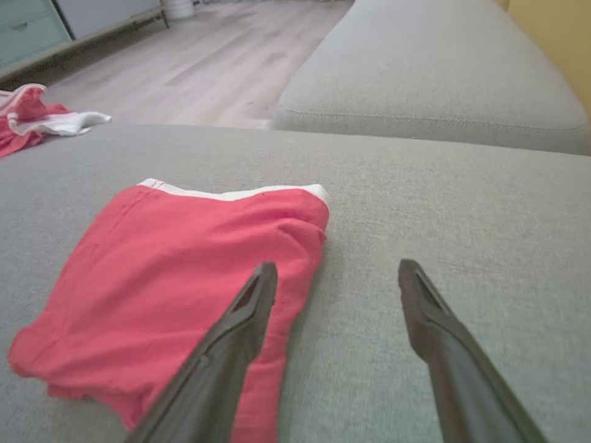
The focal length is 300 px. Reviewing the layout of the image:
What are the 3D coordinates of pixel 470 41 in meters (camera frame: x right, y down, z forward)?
(0.381, -0.395, 0.640)

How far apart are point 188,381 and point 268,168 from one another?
0.28 meters

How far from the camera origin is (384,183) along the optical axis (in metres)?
0.28

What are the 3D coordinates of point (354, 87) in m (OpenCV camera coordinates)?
(0.105, -0.234, 0.539)

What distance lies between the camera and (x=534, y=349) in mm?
156

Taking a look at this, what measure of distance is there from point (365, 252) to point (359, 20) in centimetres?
88.1

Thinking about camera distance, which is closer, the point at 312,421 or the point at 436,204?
the point at 312,421

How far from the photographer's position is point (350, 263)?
217mm

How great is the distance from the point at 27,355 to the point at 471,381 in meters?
0.21

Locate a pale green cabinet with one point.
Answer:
(0, 31)

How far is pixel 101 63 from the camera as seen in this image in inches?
87.26

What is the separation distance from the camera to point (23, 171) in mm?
397

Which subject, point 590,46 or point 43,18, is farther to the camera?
point 43,18

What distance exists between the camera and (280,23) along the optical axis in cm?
260.6

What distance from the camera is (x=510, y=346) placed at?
16.0 centimetres

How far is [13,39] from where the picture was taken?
5.746 feet

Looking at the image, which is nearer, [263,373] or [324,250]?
[263,373]

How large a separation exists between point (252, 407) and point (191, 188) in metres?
0.22
